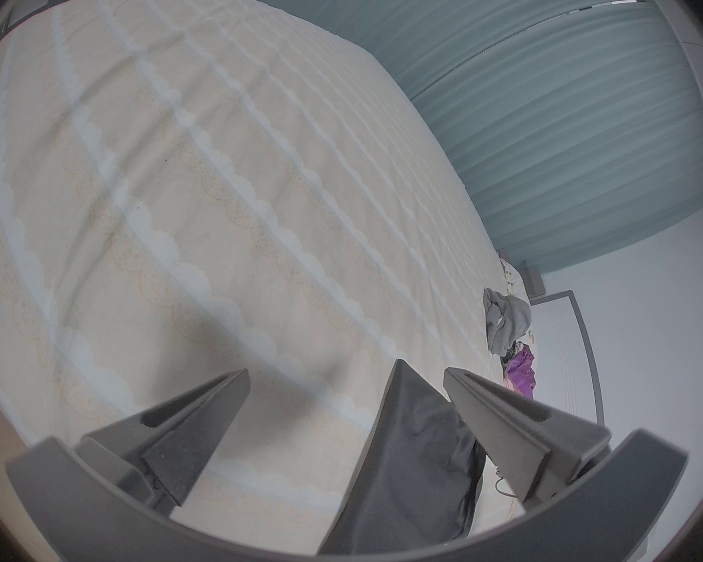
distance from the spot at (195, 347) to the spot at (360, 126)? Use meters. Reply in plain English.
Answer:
Approximately 0.394 m.
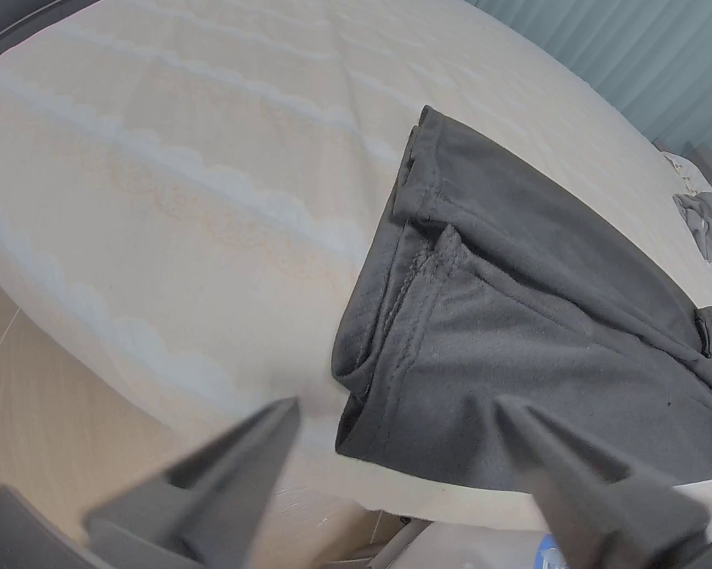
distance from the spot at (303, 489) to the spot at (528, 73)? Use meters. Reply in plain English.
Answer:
Approximately 0.659 m.
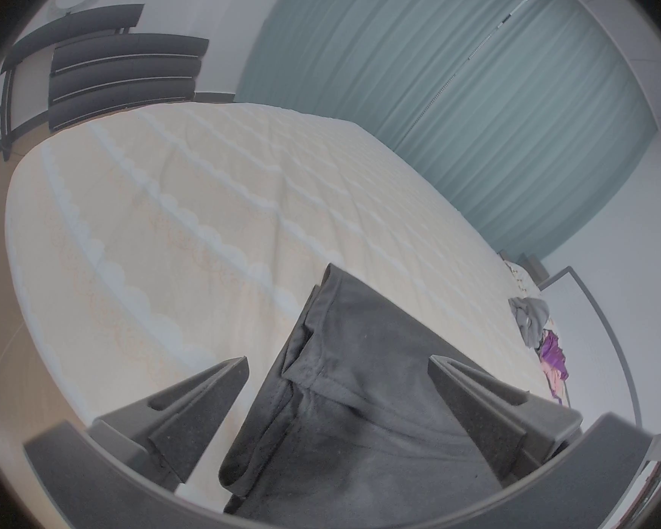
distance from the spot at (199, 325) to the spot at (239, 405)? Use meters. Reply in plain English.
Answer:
Approximately 0.056 m.
